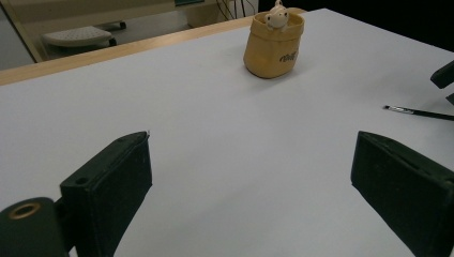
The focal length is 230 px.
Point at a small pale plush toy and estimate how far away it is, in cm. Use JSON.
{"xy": [277, 16], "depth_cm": 29.3}
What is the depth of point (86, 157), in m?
0.240
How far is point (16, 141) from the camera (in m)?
0.252
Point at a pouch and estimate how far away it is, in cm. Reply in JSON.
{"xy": [273, 48], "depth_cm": 32.8}
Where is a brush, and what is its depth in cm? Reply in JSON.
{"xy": [418, 112], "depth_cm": 31.2}
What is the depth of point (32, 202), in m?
0.061
